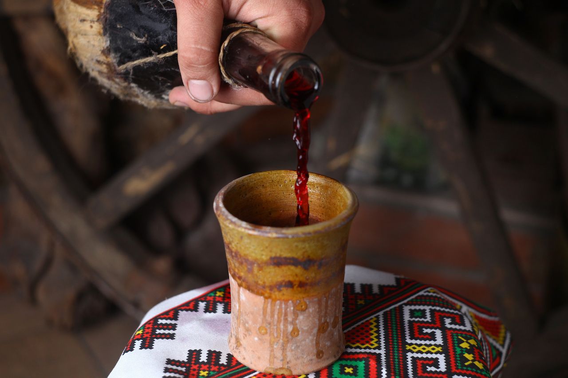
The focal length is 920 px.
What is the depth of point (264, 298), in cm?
49.2
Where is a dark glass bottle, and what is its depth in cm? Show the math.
Pixel: (270, 68)
Endpoints: (222, 40), (318, 94)
Apparent span = √((318 - 222)² + (94 - 40)²) = 110 px
Real span ≈ 5.7 cm
Depth = focal length · real span / apparent span = 920 · 5.7 / 110 = 47.7 cm
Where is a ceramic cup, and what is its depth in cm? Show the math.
Pixel: (285, 270)
Endpoints: (282, 171), (288, 373)
Apparent span = √((288 - 282)² + (373 - 171)²) = 202 px
Real span ≈ 10.9 cm
Depth = focal length · real span / apparent span = 920 · 10.9 / 202 = 49.6 cm
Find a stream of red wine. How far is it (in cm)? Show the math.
Pixel: (300, 139)
Endpoints: (297, 72), (304, 225)
Apparent span = √((304 - 297)² + (225 - 72)²) = 153 px
Real span ≈ 8.1 cm
Depth = focal length · real span / apparent span = 920 · 8.1 / 153 = 48.7 cm
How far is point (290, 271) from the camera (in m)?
0.481
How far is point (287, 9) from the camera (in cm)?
52.7
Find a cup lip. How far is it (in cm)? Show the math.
Pixel: (284, 231)
Endpoints: (214, 210), (355, 214)
Apparent span = √((355 - 214)² + (214 - 210)²) = 141 px
Real span ≈ 7.2 cm
Depth = focal length · real span / apparent span = 920 · 7.2 / 141 = 47.0 cm
